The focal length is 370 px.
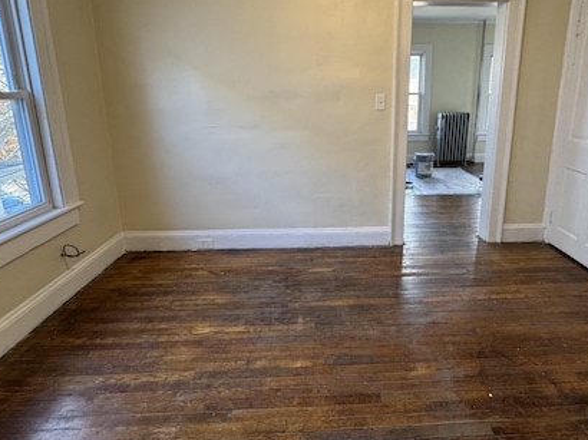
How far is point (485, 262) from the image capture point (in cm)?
281

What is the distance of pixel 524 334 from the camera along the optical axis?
2.00 meters

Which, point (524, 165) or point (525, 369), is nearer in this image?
point (525, 369)

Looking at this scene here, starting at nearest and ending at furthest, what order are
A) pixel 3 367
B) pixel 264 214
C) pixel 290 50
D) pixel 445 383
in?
pixel 445 383, pixel 3 367, pixel 290 50, pixel 264 214

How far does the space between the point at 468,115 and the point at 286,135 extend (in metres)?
4.83

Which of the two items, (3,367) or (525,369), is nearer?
(525,369)

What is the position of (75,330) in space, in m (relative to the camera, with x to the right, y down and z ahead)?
(-1.22, 0.61, 2.42)

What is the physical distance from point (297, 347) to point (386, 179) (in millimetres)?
1607

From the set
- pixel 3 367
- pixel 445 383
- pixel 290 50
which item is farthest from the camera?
pixel 290 50

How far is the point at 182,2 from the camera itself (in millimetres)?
2721

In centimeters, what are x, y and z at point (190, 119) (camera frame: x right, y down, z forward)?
(-80, -83, 303)

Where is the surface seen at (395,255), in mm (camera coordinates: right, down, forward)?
(870, 285, 3049)

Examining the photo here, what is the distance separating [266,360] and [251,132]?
69.4 inches

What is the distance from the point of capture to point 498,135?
9.29 feet

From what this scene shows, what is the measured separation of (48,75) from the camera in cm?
243

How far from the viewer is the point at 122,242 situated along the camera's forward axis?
3.38 metres

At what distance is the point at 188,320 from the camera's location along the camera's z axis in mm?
2419

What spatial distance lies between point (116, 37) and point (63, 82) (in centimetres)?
56

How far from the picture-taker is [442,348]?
6.45 feet

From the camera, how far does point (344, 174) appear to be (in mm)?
3081

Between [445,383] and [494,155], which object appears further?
[494,155]

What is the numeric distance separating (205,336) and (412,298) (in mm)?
1291

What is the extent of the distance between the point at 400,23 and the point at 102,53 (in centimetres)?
228
